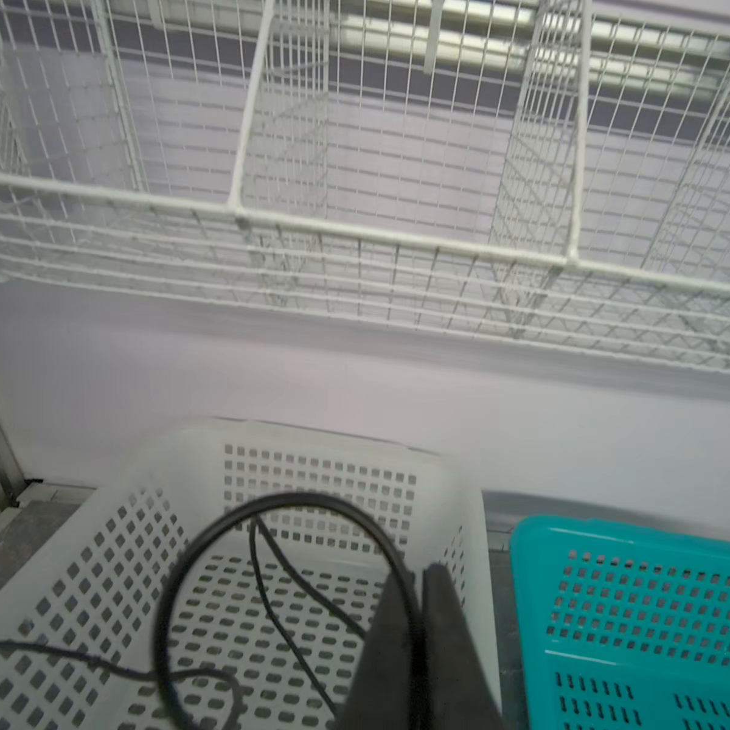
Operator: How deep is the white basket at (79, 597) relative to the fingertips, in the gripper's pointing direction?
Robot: 10 centimetres
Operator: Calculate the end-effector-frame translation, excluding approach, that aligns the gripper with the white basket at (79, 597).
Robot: 20 centimetres left, 14 centimetres down
